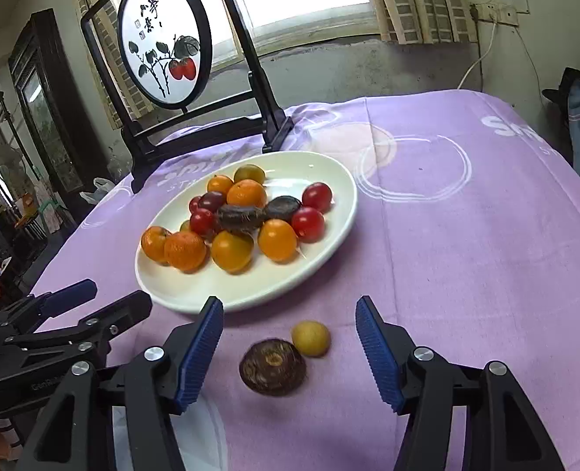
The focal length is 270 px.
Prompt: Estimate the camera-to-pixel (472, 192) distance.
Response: 232 millimeters.

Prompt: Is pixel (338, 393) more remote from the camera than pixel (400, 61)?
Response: Nope.

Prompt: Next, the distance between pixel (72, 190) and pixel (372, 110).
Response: 1870 millimeters.

